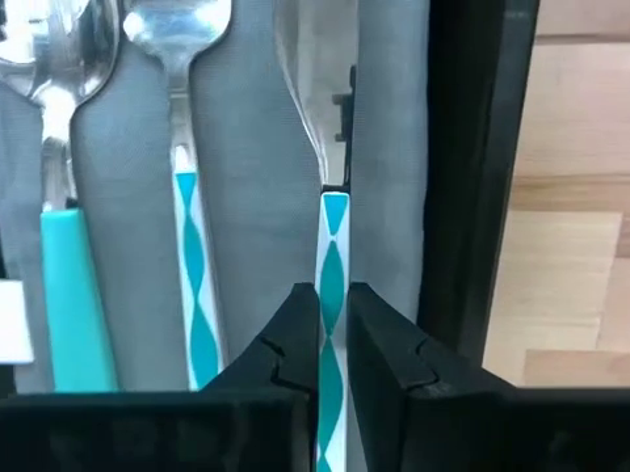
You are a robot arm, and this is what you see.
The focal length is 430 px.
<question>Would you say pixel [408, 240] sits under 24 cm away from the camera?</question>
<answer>Yes</answer>
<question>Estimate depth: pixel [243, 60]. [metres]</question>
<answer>Roughly 0.111 m from the viewpoint.</answer>
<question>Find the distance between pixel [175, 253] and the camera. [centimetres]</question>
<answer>Close to 12.4 cm.</answer>
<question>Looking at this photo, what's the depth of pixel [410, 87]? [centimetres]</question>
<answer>Estimated at 10.6 cm.</answer>
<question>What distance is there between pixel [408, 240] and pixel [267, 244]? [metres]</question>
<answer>Straight line: 0.039 m.</answer>
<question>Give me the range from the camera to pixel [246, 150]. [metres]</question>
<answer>Roughly 0.116 m.</answer>
